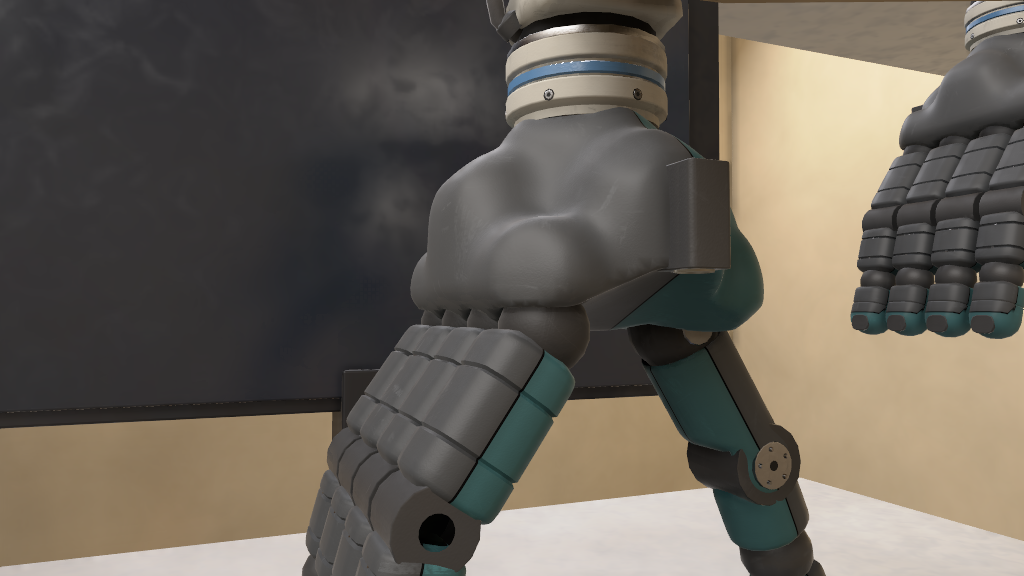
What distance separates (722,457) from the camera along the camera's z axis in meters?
0.279

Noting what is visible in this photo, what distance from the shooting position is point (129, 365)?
1.504 ft

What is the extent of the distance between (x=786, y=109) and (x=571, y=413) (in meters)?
1.259

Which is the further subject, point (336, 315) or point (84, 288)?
point (336, 315)

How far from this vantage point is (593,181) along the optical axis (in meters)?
0.215

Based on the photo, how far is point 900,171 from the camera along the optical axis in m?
0.511

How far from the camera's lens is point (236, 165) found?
0.487 metres

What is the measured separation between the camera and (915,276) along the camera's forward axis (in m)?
0.466

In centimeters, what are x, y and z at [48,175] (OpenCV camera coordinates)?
(-28.7, -7.0, 44.4)

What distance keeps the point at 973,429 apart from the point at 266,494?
1.886m

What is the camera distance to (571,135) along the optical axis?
0.779 feet

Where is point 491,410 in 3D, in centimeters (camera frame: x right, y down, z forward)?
(-0.5, 3.2, 19.0)

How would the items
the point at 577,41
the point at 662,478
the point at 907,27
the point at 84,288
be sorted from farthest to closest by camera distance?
the point at 662,478 > the point at 907,27 > the point at 84,288 > the point at 577,41

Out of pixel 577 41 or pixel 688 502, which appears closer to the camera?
pixel 577 41

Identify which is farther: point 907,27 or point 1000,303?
point 907,27

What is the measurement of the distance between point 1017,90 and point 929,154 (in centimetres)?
6.5

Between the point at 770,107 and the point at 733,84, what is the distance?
0.774ft

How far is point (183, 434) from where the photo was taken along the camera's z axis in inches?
76.57

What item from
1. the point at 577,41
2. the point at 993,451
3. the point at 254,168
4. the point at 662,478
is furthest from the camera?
the point at 662,478

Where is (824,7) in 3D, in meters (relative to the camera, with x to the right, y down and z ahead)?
(0.439, -0.394, 1.007)

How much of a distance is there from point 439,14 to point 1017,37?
0.399 m

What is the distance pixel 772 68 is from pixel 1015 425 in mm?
1373

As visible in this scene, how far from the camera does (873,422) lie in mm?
2090
